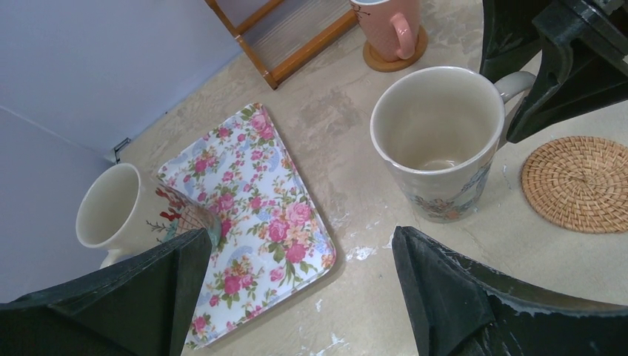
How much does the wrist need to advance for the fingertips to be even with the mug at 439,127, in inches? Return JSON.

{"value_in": 6.2}

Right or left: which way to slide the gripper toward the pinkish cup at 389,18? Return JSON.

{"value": "right"}

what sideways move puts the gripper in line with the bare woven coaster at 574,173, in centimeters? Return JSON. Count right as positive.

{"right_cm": 24.9}

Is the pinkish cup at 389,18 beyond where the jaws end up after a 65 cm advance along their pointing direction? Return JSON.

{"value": false}

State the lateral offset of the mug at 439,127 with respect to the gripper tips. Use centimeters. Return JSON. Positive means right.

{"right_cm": 12.2}

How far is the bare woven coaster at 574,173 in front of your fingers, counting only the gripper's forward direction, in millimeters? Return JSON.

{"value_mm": 123}

